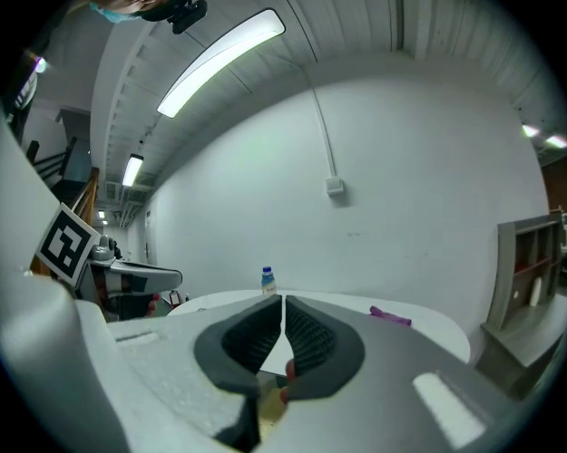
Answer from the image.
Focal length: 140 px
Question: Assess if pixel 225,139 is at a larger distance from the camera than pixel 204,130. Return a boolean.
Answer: False

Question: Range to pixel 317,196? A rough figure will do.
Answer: From the lens, pixel 317,196 is about 0.78 meters away.

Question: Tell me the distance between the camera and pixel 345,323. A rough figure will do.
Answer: The range from the camera to pixel 345,323 is 0.06 meters.

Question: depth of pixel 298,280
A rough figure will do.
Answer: Relative to the camera, pixel 298,280 sits at a depth of 0.82 meters.

